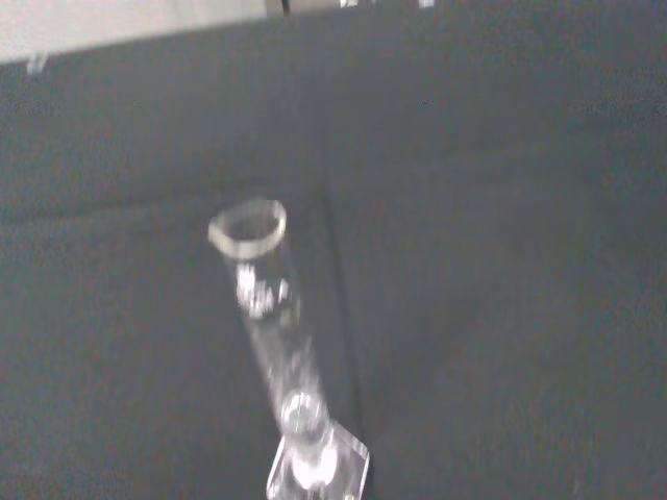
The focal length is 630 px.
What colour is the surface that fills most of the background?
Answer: The surface is dark grey, close to black.
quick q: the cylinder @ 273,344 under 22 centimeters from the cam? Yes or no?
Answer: no
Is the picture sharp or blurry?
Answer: Blurry
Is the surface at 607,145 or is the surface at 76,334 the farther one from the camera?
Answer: the surface at 607,145
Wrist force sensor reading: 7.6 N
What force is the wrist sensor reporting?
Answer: The wrist sensor is reporting a force of 7.6 N.
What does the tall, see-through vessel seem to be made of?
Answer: Clear glass or plastic
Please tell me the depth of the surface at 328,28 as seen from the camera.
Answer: approx. 80.5 centimeters
